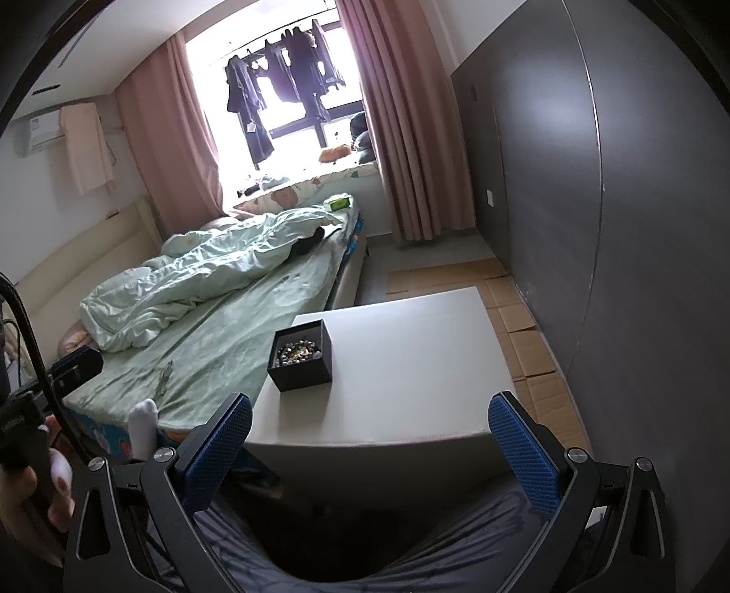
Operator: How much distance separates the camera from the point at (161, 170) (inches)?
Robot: approximately 69.1 in
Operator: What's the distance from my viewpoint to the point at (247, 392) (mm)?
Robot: approximately 489 mm
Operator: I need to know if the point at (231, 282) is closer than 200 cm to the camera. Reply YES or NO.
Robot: YES
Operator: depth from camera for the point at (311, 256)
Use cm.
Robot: approximately 103.3 cm
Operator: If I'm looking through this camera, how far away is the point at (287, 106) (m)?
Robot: approximately 2.317 m
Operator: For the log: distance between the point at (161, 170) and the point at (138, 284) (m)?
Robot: approximately 1.310 m
